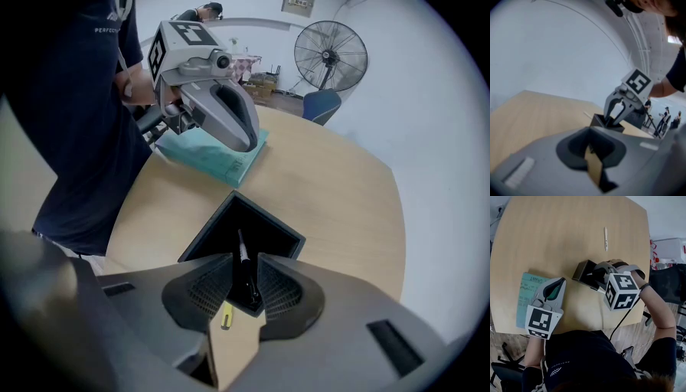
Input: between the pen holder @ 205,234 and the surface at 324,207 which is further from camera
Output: surface at 324,207
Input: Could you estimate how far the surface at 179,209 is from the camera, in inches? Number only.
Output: 8.8
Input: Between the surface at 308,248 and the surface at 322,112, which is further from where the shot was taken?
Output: surface at 322,112
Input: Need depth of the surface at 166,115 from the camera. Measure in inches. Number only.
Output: 4.7
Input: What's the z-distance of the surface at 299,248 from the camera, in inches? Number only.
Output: 4.0
